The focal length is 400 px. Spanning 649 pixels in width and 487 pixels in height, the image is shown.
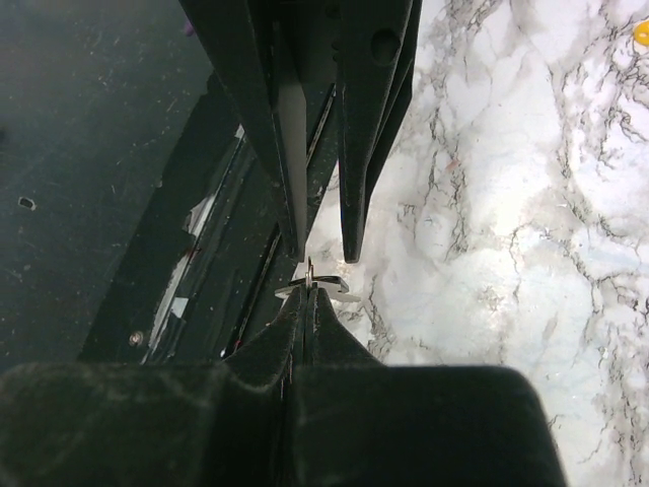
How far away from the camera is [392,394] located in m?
0.033

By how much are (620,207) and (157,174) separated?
14.72 inches

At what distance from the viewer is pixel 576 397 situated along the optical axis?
24.6 cm

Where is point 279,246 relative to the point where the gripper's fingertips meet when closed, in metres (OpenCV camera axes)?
(-0.033, -0.019, 0.178)

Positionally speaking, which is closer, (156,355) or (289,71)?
(289,71)

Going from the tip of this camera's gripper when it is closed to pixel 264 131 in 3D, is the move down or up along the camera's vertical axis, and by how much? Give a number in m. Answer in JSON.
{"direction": "up", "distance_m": 0.056}

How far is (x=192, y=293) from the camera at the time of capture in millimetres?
324

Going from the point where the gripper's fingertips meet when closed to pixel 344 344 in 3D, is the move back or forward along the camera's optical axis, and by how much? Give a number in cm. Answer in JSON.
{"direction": "back", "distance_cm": 5.7}

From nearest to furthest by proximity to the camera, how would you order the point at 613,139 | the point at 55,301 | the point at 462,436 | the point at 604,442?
the point at 462,436 → the point at 604,442 → the point at 613,139 → the point at 55,301

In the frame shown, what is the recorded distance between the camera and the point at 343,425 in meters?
0.031

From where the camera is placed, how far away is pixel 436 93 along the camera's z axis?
33.3cm

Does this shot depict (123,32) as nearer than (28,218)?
No

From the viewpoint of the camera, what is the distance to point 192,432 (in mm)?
31

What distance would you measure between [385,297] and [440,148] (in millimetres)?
128

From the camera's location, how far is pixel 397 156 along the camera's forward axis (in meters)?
0.323

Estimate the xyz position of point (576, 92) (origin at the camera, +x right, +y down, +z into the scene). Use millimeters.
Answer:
(195, -119, 307)

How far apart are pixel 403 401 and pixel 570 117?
0.343m

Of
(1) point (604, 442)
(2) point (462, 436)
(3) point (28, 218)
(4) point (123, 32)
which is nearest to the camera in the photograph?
(2) point (462, 436)

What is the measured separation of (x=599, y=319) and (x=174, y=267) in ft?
1.033

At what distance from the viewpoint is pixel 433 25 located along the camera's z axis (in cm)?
35.6

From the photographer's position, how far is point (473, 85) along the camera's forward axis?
1.077 feet

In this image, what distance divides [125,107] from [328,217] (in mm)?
251

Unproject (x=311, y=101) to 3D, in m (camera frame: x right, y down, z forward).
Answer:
(-0.014, -0.130, 0.360)

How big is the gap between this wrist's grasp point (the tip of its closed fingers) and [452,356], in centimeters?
15.9

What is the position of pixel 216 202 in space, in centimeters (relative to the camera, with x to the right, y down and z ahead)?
(-9.6, -3.7, 34.4)

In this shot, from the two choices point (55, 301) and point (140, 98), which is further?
point (140, 98)

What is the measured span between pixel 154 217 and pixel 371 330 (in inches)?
8.40
